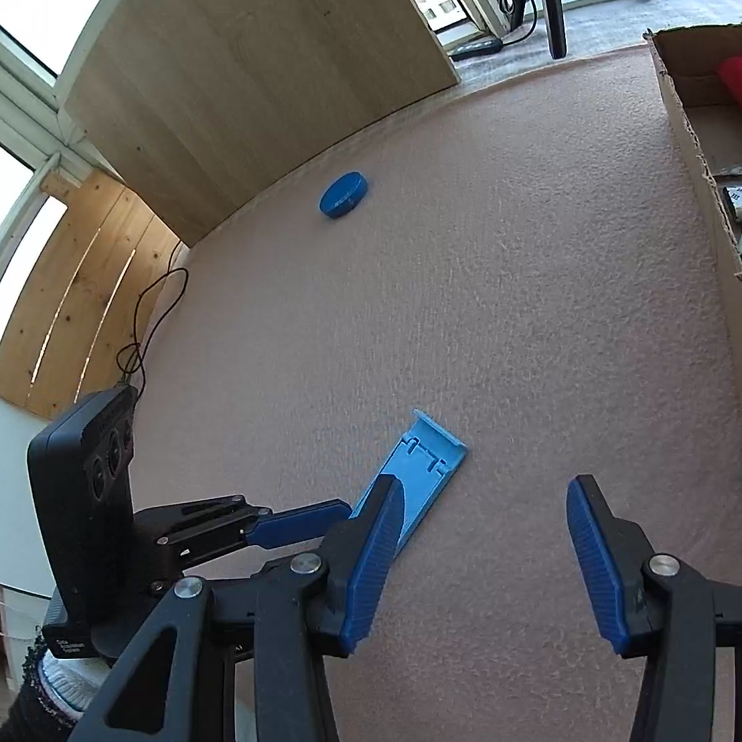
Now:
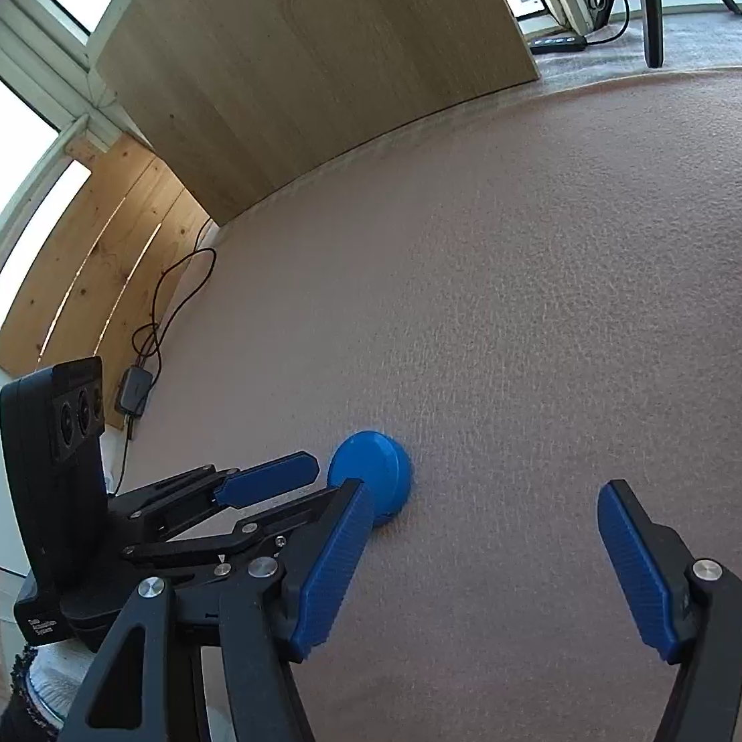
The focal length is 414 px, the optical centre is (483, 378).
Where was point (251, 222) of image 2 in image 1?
[217, 241]
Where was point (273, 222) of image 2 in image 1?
[237, 238]
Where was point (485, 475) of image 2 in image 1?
[407, 410]
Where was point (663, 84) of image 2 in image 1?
[563, 72]
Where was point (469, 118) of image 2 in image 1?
[398, 126]
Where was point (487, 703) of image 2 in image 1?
[421, 613]
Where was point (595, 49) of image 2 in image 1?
[509, 49]
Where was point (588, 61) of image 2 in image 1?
[502, 61]
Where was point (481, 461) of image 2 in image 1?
[404, 400]
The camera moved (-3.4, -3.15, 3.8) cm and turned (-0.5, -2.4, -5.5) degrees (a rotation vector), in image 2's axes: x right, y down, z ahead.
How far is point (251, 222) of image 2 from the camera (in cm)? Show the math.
Same point in image 1: (217, 241)
Lens distortion: too large to triangulate
Depth ~ 47.1 cm
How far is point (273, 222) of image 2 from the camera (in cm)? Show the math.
Same point in image 1: (237, 238)
Lens distortion: too large to triangulate
Depth ~ 42.6 cm
